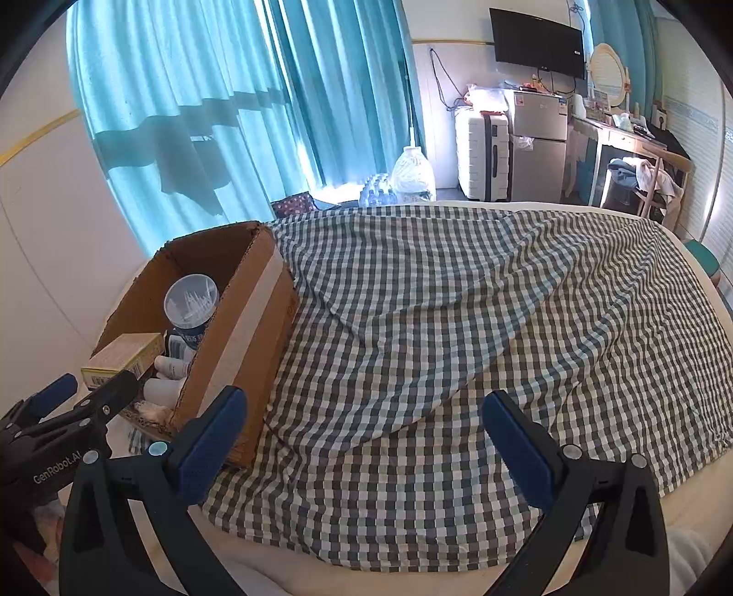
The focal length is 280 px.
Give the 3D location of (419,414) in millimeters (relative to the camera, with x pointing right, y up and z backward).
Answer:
(55, -113, -281)

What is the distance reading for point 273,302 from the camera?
34.8cm

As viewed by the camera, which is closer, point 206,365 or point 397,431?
point 206,365

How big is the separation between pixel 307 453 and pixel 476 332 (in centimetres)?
24.8

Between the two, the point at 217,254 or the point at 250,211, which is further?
the point at 250,211

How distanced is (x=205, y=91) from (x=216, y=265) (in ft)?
3.63

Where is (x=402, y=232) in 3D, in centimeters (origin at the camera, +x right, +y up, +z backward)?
(6.0, 13.0, -47.3)

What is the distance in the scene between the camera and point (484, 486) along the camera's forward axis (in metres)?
0.22

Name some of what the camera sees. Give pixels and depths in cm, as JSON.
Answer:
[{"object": "checked cloth", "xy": [458, 321], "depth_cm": 36.0}]

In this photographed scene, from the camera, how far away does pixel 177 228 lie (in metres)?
0.85

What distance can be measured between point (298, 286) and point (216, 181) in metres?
0.92

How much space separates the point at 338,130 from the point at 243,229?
1.91 meters

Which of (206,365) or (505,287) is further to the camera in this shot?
(505,287)

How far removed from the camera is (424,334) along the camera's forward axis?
35.7 centimetres

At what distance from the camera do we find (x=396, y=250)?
1.480 ft

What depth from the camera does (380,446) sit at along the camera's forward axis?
268 millimetres

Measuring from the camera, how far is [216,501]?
0.740 ft

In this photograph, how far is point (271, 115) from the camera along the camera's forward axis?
145.2 cm
